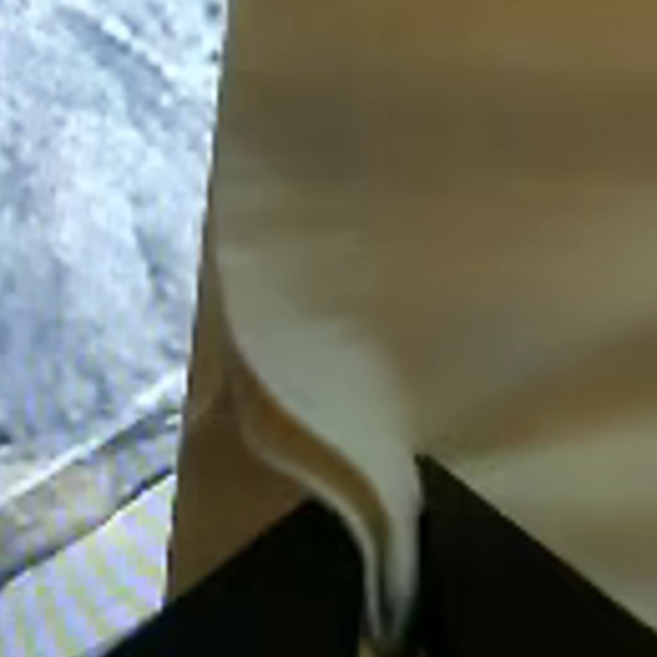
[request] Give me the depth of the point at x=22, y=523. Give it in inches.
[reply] 8.9 inches
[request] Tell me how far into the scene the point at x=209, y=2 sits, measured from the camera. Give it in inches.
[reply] 7.9 inches
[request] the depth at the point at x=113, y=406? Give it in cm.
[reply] 22.1 centimetres
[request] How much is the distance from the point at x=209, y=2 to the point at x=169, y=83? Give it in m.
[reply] 0.015 metres
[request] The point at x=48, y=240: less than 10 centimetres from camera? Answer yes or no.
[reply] no
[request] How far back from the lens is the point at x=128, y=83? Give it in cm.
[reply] 20.4 centimetres
